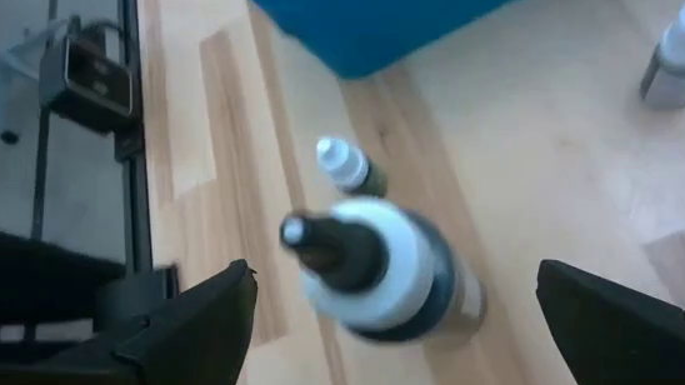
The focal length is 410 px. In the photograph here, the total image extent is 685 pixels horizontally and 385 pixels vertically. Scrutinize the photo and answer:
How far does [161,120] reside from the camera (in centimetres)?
28.5

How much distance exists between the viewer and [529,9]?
194 millimetres

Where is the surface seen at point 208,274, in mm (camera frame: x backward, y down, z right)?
(-225, 45, -74)

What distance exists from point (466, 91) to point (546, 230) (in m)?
0.08

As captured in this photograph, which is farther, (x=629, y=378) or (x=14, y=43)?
(x=14, y=43)

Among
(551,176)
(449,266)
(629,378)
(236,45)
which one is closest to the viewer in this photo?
(629,378)

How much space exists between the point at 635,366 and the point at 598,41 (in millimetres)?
155

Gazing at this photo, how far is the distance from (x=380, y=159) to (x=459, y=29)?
7.8 cm

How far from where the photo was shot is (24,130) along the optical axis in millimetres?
2084

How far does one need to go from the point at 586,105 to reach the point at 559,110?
11mm

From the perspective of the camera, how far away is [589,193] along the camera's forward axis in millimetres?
157

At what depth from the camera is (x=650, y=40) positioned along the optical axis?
16.6cm

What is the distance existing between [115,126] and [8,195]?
86.32 inches

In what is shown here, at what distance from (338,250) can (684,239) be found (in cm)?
14.0

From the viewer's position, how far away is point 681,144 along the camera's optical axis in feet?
0.49

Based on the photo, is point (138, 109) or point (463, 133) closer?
point (463, 133)

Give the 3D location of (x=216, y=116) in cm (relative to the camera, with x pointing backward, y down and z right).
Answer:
(-26.3, -4.8, -7.9)

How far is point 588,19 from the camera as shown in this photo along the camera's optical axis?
0.18 m

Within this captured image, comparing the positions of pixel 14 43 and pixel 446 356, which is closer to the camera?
pixel 446 356

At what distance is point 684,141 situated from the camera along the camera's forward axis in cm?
14.8

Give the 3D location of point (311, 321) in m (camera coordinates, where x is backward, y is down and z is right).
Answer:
(-0.190, 0.061, -0.014)

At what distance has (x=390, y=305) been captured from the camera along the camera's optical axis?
0.266ft

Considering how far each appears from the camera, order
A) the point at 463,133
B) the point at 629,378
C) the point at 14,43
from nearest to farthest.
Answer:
the point at 629,378 < the point at 463,133 < the point at 14,43
